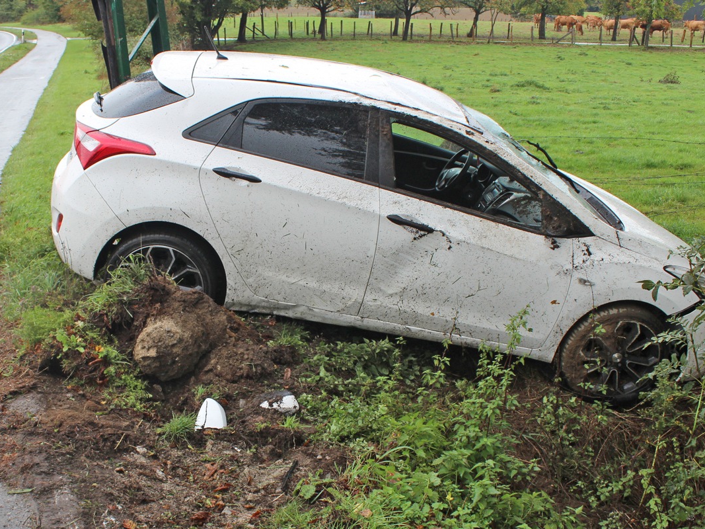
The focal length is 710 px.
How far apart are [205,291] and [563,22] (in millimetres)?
67650

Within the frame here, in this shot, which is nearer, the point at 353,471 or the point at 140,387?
the point at 353,471

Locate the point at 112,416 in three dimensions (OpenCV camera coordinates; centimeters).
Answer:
(-135, 86, 402)

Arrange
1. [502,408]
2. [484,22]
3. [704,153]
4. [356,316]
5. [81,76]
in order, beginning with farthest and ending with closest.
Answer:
[484,22], [81,76], [704,153], [356,316], [502,408]

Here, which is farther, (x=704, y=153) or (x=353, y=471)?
(x=704, y=153)

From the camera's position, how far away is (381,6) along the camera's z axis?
5816cm

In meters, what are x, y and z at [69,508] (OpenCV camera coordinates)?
(-1.28, 1.10, 3.22)

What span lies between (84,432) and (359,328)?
6.65ft

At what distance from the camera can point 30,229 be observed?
7048 millimetres

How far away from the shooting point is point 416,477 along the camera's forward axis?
346 centimetres

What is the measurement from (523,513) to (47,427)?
249 centimetres

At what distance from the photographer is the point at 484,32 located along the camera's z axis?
6301 centimetres

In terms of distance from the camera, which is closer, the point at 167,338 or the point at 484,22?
the point at 167,338

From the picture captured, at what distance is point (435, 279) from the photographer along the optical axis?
4.88 meters

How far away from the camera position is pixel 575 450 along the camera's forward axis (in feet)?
13.0

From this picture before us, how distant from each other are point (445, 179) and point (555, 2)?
57080 millimetres

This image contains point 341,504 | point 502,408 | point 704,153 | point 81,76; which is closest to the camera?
point 341,504

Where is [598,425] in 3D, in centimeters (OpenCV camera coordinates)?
(146, 95, 419)

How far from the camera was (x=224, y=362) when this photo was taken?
15.0ft

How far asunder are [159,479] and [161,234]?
6.37ft

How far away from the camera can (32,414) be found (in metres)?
3.93

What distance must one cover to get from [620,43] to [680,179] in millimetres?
49255

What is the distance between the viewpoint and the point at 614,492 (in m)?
3.58
